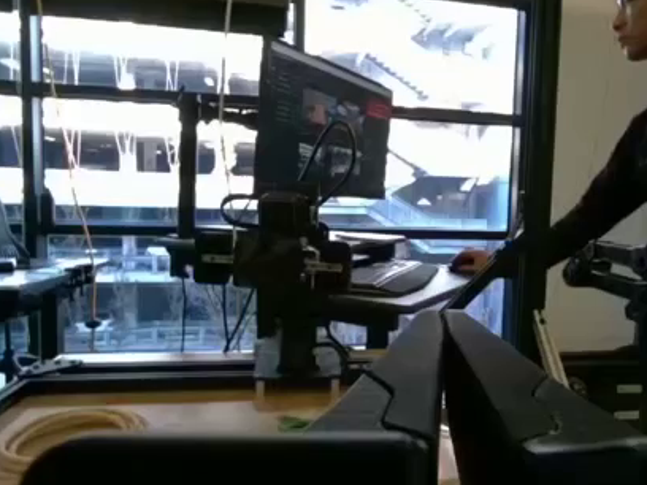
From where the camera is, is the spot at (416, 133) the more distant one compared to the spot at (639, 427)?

yes

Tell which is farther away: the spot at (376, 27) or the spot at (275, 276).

As for the spot at (376, 27) and the spot at (275, 276), the farther away is the spot at (376, 27).

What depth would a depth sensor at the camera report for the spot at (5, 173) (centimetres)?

The camera is separated from the spot at (5, 173) by 334 centimetres.

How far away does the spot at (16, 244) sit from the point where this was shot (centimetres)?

The picture puts the spot at (16, 244) at a depth of 326 centimetres.

